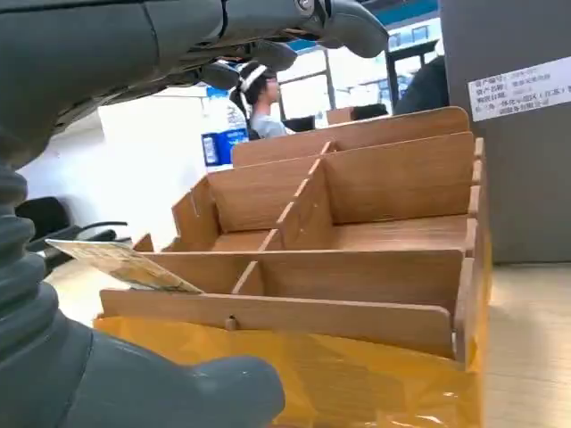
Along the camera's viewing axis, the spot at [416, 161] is 244 mm out.
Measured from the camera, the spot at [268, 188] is 298 mm away.
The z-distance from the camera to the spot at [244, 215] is 315 mm.
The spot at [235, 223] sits 320 mm from the camera.
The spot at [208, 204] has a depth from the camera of 318 mm.
